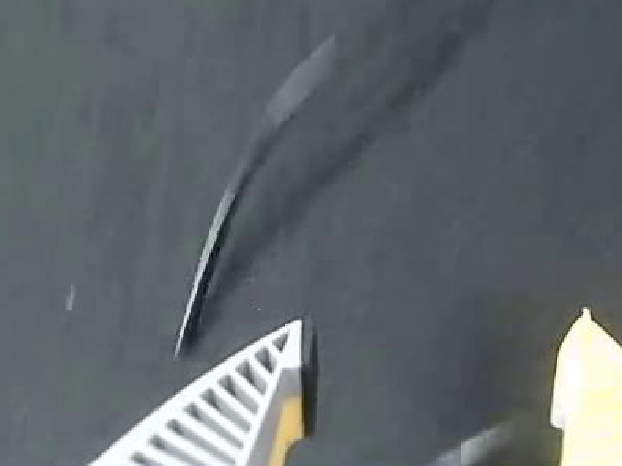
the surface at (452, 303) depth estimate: 173mm
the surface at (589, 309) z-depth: 164mm
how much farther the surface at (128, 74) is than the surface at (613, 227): 53mm
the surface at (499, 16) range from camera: 192mm
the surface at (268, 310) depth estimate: 186mm
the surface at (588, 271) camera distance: 166mm
